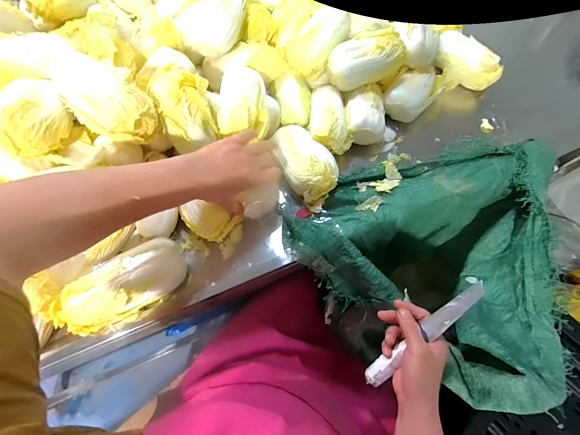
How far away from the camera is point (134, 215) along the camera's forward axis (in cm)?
29.4

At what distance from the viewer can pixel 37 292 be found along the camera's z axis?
0.330 m

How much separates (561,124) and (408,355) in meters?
0.917

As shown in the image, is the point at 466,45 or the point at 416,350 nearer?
the point at 416,350

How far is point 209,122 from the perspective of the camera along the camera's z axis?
0.417 metres

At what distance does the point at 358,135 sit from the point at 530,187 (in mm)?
302

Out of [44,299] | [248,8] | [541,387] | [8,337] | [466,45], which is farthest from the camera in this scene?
[466,45]

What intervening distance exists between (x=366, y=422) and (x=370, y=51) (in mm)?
640

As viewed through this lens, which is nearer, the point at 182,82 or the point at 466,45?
the point at 182,82

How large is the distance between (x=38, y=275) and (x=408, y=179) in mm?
545

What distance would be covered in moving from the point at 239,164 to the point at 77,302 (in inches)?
10.36

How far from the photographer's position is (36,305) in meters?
0.327

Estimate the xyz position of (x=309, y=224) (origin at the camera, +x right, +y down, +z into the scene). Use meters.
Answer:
(0.029, 0.011, 0.441)

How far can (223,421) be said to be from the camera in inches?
9.32

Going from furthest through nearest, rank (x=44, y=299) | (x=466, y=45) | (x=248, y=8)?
(x=466, y=45)
(x=248, y=8)
(x=44, y=299)

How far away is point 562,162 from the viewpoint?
114.7 cm

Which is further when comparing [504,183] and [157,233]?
[504,183]

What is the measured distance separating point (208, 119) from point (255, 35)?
0.207 metres

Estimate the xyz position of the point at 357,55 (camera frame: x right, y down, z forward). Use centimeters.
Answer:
(11.0, -26.4, 46.3)

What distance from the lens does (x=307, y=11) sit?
50.0cm

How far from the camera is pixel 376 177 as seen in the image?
0.491 metres

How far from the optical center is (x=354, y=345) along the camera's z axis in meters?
0.510

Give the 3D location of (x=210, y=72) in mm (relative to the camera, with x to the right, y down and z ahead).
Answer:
(-137, -249, 488)
